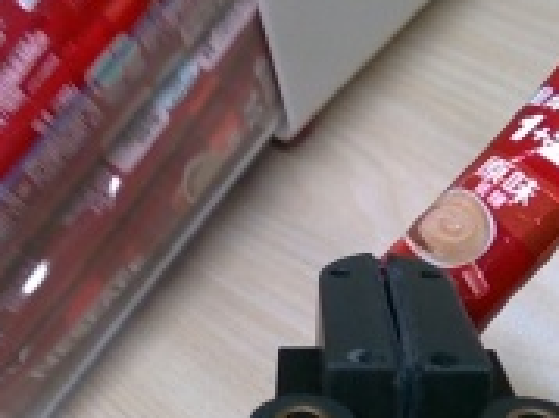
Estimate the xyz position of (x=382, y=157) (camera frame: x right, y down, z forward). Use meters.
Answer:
(0.032, -0.015, 0.207)

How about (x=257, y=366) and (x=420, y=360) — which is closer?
(x=420, y=360)

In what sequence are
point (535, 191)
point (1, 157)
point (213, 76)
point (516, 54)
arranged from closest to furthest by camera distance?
point (535, 191) < point (1, 157) < point (213, 76) < point (516, 54)

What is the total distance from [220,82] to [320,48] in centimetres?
3.4

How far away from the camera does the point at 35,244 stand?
0.471 feet

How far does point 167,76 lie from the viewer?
15.5 cm

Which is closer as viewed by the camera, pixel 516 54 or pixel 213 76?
pixel 213 76

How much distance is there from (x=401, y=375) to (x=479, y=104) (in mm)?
154

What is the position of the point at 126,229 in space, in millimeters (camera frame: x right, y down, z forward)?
(-36, 5, 161)

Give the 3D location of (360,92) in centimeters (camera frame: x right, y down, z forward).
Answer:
(2.7, -3.8, 22.5)

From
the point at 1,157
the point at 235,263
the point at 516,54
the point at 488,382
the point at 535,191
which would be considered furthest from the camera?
the point at 516,54

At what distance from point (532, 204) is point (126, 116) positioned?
8.6 cm

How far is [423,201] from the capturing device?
196mm

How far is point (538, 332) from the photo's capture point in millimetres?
166

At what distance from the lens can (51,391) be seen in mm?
166

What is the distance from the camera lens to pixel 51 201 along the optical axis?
0.142 meters

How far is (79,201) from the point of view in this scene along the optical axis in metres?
0.149

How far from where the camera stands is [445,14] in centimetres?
23.9

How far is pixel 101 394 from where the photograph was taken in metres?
0.179

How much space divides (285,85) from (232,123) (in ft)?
0.059

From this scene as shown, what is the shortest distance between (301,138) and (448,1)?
0.077 metres

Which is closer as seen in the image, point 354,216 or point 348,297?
point 348,297

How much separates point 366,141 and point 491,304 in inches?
4.33
